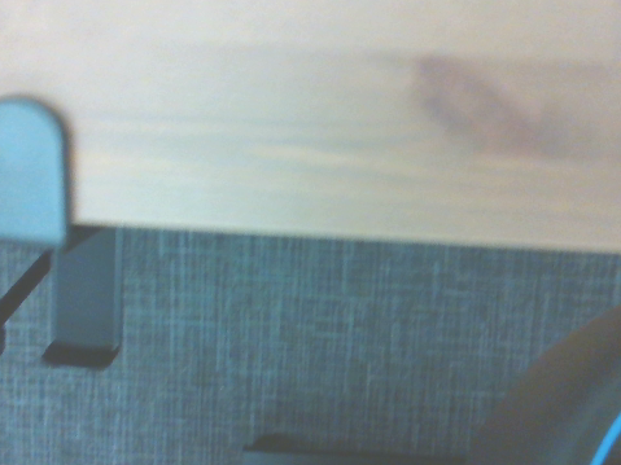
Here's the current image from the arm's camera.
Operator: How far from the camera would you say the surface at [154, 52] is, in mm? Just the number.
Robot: 345
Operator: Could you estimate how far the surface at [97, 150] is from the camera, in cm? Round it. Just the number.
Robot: 35
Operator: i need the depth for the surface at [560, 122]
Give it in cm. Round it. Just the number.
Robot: 35
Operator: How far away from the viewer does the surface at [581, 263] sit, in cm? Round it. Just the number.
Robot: 116
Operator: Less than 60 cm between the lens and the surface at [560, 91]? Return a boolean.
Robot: true
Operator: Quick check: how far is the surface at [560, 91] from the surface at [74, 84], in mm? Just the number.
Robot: 213
